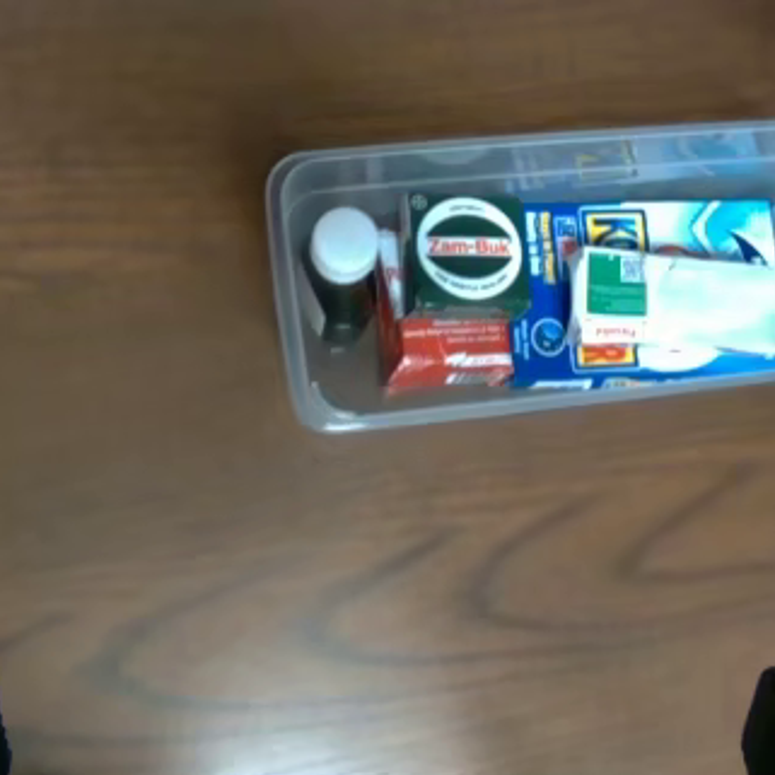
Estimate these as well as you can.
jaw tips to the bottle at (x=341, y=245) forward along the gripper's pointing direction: 11 in
